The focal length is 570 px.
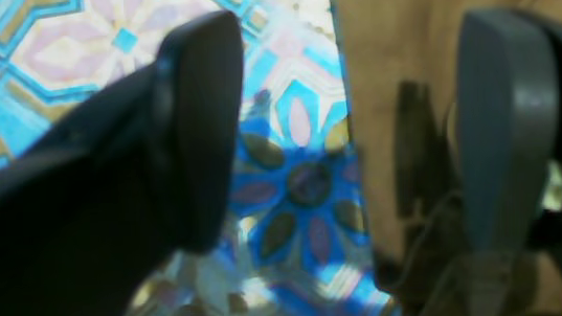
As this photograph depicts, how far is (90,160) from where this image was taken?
80 mm

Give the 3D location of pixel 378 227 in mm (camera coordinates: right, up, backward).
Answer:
(36, -25, -209)

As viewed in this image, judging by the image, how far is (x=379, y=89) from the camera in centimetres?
20.5

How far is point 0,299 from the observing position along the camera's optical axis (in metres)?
0.069

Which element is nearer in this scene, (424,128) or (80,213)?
(80,213)

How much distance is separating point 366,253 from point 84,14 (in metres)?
0.140

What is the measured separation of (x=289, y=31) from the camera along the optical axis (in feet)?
0.702

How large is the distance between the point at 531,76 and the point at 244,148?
15.1 centimetres

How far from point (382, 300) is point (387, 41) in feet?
0.319

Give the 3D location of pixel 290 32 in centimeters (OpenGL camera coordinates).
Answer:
(0.4, 4.8, -21.4)

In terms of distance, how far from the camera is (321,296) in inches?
8.73

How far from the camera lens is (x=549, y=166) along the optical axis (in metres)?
0.080

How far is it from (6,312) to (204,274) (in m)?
0.159

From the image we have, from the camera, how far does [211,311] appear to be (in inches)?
8.97

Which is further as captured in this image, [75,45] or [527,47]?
[75,45]

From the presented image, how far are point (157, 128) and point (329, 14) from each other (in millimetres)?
139

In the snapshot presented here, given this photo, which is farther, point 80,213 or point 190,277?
point 190,277

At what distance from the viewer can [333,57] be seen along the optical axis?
0.696 feet

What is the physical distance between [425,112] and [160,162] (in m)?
0.135

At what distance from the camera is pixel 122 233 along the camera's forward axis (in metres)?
0.090

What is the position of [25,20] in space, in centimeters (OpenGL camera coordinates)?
(-9.6, 5.3, -22.8)
